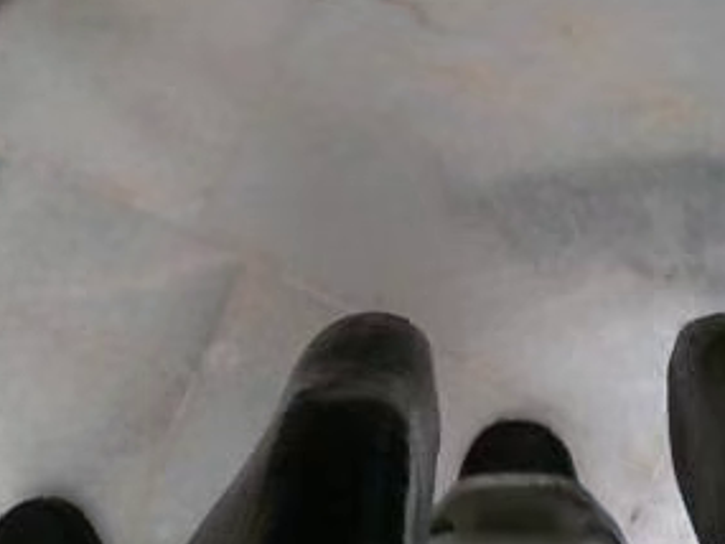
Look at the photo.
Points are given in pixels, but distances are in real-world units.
The straight-line distance between point 100,382 and point 527,133 is 31.1 cm.
Relative to the camera, point 721,102 sits at a depth of 60.8 cm.
The Euclidean distance from point 672,118 to point 141,283 measures 34.8 cm.
Relative to the camera, point 672,118 sits at a depth of 61.3 cm.
The distance between the lens and point 326,110 is 65.2 cm.
The depth of point 141,283 is 66.0 cm.
Taking depth into account, point 563,222 and point 326,110 are 16.5 cm apart.
